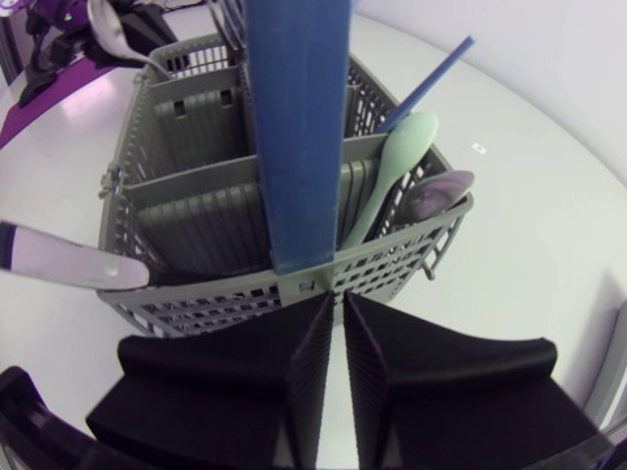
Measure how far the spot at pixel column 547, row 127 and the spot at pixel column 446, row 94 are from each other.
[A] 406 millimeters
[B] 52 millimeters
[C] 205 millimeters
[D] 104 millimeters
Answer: C
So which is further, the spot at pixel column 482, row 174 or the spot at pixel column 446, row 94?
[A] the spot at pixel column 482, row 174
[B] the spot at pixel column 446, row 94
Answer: B
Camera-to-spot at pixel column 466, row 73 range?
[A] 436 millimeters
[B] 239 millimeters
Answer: A
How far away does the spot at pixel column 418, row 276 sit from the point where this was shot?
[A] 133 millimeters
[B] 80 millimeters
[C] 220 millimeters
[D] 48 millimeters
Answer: C
